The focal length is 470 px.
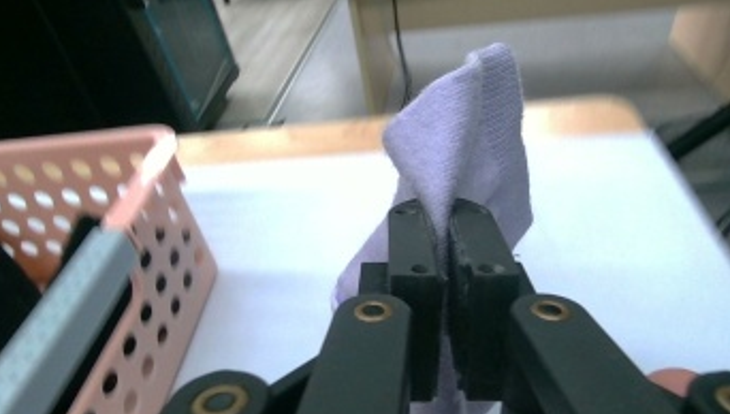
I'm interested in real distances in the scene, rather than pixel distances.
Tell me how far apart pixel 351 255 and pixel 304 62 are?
199.0 centimetres

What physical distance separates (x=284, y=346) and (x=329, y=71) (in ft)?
6.200

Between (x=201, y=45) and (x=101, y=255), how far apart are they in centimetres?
177.6

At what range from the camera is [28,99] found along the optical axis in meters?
1.287

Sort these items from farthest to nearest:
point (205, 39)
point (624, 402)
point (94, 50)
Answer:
point (205, 39) → point (94, 50) → point (624, 402)

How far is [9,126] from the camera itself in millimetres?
1330

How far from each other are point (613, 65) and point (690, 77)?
0.255m

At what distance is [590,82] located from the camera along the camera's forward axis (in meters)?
1.593

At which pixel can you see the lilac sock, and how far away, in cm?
(464, 135), 9.8 cm

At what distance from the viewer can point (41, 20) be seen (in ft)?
3.793

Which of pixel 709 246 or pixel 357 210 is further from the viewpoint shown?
pixel 357 210

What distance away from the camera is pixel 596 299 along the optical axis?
0.652 ft

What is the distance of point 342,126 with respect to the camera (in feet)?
1.278

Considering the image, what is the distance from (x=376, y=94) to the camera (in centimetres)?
155.0

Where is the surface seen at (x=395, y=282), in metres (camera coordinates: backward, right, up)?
(-0.077, 0.005, -0.013)

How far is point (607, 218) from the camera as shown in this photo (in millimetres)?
233

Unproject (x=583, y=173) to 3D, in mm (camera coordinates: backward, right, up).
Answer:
(-262, 128, 19)

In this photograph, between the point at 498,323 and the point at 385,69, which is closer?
the point at 498,323
